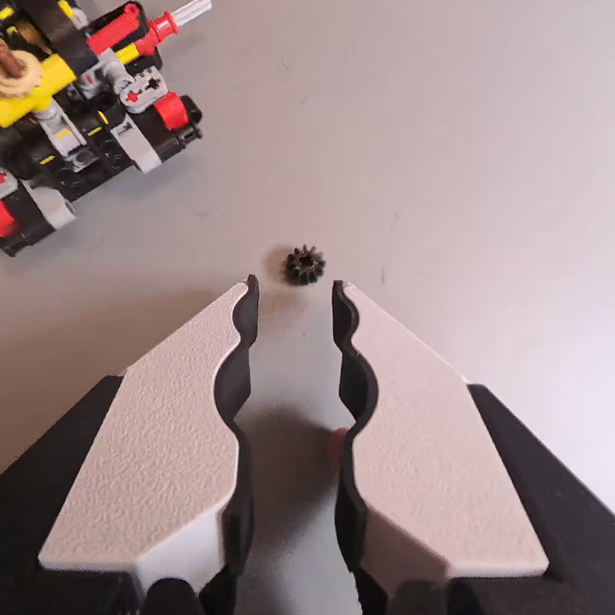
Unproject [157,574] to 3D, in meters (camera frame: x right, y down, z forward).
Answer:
(-0.020, 0.036, 0.061)

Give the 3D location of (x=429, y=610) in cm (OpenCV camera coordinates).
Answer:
(1.5, 3.7, 5.6)

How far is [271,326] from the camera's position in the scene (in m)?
0.16

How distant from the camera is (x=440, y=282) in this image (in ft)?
0.55

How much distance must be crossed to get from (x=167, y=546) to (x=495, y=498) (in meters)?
0.05

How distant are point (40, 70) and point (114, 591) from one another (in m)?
0.13

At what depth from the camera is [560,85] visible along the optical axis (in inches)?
7.46

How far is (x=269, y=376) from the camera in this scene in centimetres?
15.9

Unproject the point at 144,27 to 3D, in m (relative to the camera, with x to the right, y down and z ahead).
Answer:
(-0.050, -0.085, 0.152)

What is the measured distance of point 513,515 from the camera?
0.07 meters

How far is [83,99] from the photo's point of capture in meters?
0.15

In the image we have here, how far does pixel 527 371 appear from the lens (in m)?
0.16

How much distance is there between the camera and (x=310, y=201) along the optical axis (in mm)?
175

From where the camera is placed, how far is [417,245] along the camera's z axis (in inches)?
6.77
